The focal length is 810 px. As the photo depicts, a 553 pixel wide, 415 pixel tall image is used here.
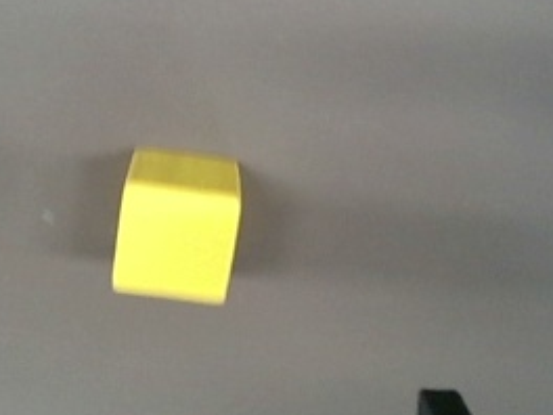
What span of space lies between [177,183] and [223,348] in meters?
0.115

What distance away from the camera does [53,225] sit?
39.1 centimetres

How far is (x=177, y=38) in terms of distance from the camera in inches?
14.20

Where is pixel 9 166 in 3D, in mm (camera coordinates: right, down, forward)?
(-126, -20, 378)

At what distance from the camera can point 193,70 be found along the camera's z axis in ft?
1.202

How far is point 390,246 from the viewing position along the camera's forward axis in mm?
408

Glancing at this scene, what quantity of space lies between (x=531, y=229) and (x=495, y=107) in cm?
6.7

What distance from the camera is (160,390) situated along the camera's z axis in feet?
1.413

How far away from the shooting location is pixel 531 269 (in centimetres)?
41.8

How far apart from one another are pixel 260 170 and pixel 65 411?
16.6cm

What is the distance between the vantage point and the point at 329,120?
1.248 feet

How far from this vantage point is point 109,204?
0.389 meters

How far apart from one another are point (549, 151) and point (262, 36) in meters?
0.149

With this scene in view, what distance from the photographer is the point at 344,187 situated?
0.394m

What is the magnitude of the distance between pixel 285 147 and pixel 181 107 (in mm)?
53

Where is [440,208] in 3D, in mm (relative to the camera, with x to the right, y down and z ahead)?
(80, -1, 402)

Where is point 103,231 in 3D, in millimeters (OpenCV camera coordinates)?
(-84, 11, 394)
